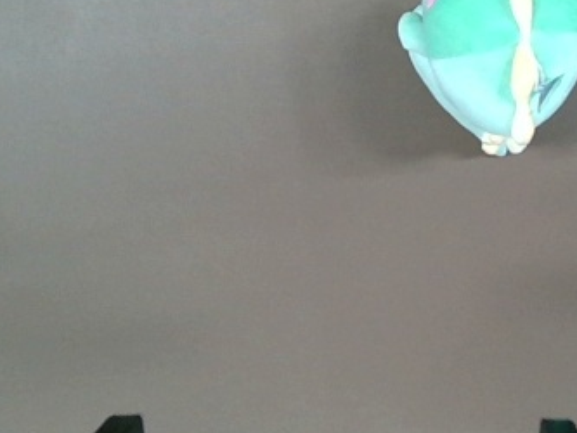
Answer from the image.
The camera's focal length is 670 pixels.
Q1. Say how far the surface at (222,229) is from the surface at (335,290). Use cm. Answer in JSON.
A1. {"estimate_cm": 11.1}

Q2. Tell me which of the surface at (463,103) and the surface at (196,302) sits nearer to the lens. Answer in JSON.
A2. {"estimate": "surface at (463,103)"}

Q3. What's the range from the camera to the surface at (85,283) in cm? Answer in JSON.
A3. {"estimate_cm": 63.7}

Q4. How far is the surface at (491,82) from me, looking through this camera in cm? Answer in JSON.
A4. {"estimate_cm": 36.5}

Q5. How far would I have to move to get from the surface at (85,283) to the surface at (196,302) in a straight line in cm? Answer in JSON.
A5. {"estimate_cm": 10.1}

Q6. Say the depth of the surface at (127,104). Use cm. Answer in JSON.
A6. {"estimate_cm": 59.0}

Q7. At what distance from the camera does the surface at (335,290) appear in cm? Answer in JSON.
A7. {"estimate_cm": 59.4}

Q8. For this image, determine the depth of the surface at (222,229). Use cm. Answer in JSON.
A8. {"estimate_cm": 60.0}

